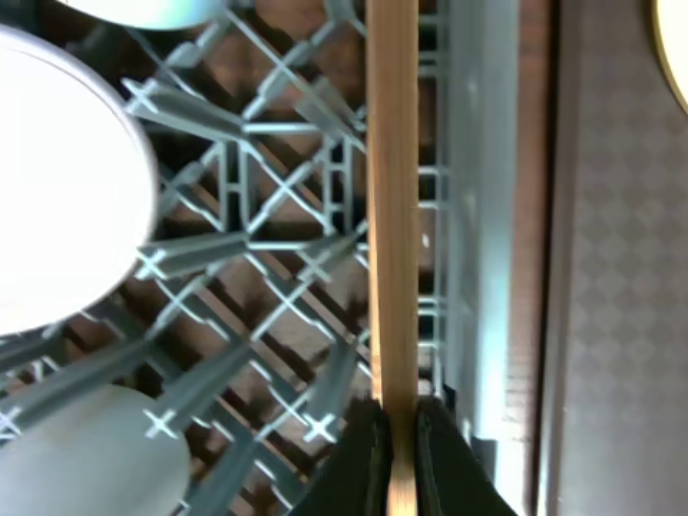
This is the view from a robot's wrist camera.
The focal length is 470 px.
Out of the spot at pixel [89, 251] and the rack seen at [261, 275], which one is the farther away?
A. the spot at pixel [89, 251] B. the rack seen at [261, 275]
B. the rack seen at [261, 275]
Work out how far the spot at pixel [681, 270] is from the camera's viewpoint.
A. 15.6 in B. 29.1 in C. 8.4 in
C. 8.4 in
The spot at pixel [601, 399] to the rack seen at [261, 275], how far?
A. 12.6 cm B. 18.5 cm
B. 18.5 cm
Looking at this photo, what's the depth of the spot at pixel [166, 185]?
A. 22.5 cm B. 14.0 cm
A. 22.5 cm
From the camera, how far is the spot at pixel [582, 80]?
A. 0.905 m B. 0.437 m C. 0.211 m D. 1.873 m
C. 0.211 m
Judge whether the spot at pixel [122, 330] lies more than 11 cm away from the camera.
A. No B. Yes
B. Yes
